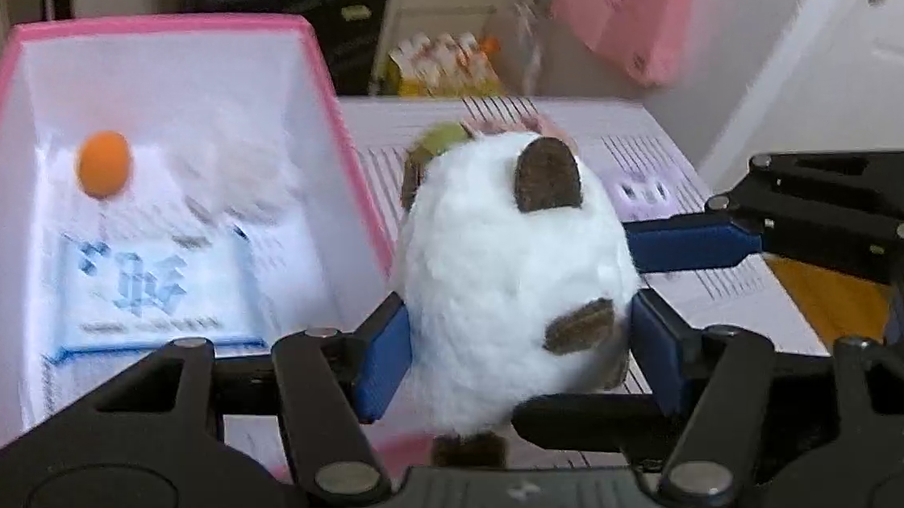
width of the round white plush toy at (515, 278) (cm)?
around 5.4 cm
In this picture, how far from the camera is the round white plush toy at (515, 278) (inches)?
around 5.0 in
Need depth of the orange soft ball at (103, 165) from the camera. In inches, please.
around 12.3 in
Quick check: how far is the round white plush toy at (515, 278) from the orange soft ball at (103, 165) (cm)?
around 32.1 cm
